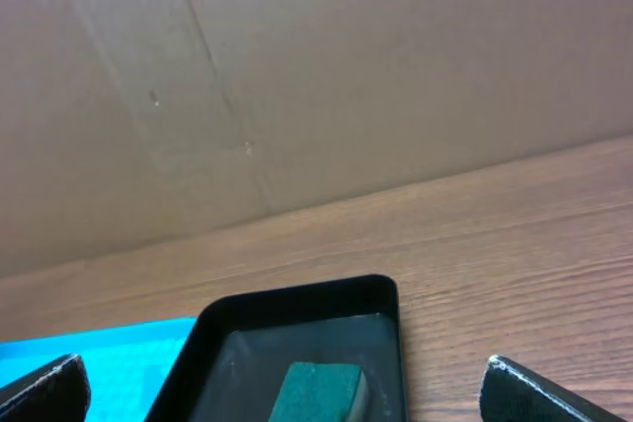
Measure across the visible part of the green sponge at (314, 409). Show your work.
True size ~ 6.1 cm
Edges: (274, 409), (365, 409)
Size in pixels = 365 - 274 = 91 px
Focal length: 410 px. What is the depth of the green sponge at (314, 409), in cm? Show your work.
Distance = focal length * true size / size in pixels = 410 * 6.1 / 91 = 27.5 cm
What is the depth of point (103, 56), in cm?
57.1
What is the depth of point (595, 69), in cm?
50.1
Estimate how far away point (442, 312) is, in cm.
35.2
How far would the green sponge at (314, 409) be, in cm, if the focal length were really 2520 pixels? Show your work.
Distance = focal length * true size / size in pixels = 2520 * 6.1 / 91 = 168.9 cm
